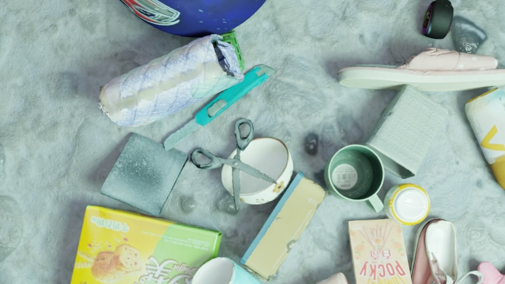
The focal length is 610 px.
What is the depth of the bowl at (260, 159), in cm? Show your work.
Edge pixels: (229, 193), (284, 143)
Actual size across the view ≈ 11.5 cm
Size in pixels = sqrt((284 - 229)^2 + (193 - 143)^2) = 74 px
Depth = focal length * actual size / size in pixels = 610 * 11.5 / 74 = 94.8 cm
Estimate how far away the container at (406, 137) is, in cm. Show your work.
Edge pixels: (427, 95), (385, 168)
Actual size across the view ≈ 13.1 cm
Size in pixels = sqrt((427 - 385)^2 + (168 - 95)^2) = 84 px
Depth = focal length * actual size / size in pixels = 610 * 13.1 / 84 = 95.1 cm
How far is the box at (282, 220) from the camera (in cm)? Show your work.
Edge pixels: (313, 181), (254, 273)
Actual size across the view ≈ 17.0 cm
Size in pixels = sqrt((313 - 254)^2 + (273 - 181)^2) = 109 px
Depth = focal length * actual size / size in pixels = 610 * 17.0 / 109 = 95.1 cm
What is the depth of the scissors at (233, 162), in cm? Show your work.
Edge pixels: (194, 148), (239, 209)
Actual size across the view ≈ 11.5 cm
Size in pixels = sqrt((239 - 194)^2 + (209 - 148)^2) = 76 px
Depth = focal length * actual size / size in pixels = 610 * 11.5 / 76 = 92.3 cm
